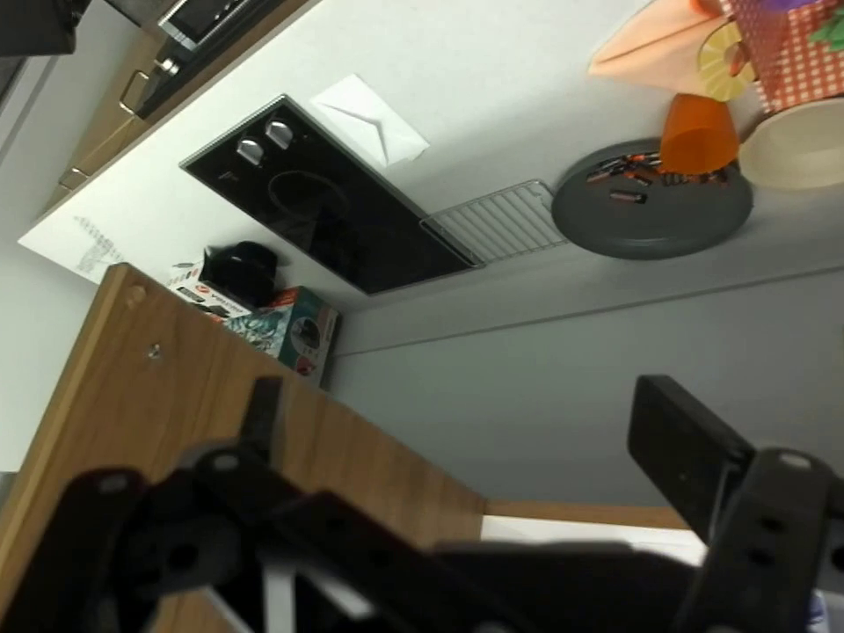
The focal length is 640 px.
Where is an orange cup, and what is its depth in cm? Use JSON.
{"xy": [698, 137], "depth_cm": 72.8}
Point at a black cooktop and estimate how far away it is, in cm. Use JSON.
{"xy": [276, 165], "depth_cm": 107.6}
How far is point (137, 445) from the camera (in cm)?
34.8
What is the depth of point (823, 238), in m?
0.853
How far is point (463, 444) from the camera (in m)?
1.132
